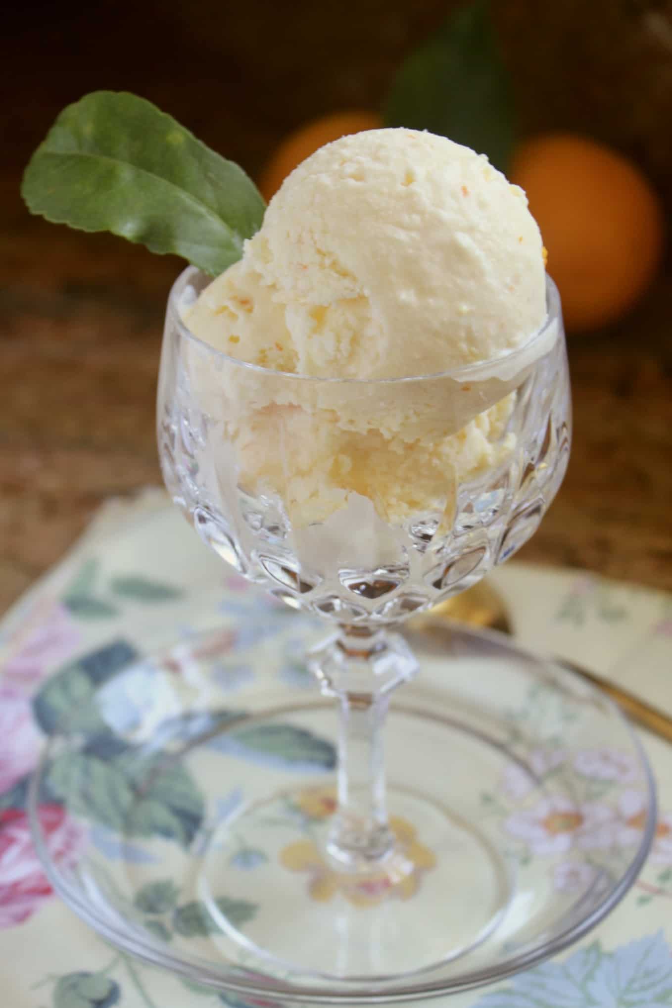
depth check: the spot at column 314, row 209 vs the orange fruit near column 591, row 224, which is farther
orange fruit near column 591, row 224
Judging from the image, how far is the crystal goblet near column 365, row 525 from the green leaf garnish near column 142, row 181 in cm? Leave out the unit.
8.3
Estimate the distance from the camera to the scoop of ice cream near column 371, row 319. Use cm. Leave out the unit.
35.1
How far is the crystal goblet from me, looking through this camera in cm? Leave out the unit.
36.2
